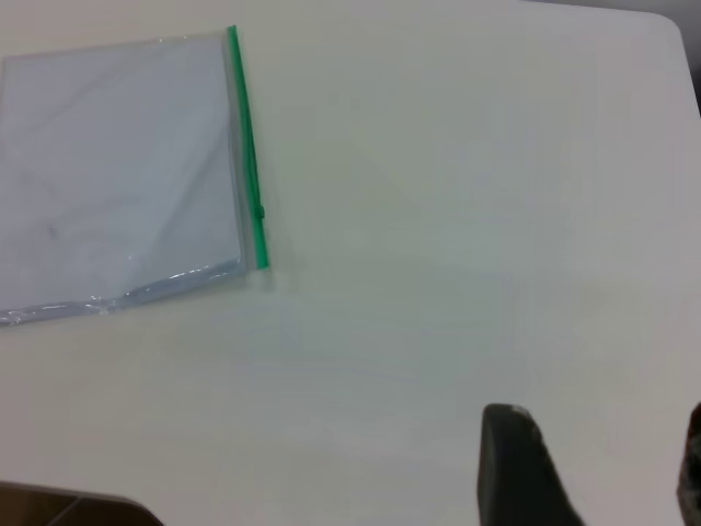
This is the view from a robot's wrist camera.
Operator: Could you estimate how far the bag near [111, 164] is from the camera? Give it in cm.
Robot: Approximately 60.0cm.
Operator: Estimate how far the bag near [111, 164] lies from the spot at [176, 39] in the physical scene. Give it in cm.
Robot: It comes to 17.1cm.
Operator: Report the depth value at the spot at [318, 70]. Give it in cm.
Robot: 67.0cm, roughly.
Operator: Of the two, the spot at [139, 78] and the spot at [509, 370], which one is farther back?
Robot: The spot at [139, 78] is further away.
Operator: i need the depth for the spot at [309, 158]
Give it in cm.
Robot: 61.0cm, roughly.
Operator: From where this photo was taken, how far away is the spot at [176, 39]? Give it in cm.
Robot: That's 68.7cm.
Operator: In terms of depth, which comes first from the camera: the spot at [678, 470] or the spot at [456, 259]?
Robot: The spot at [678, 470] is in front.
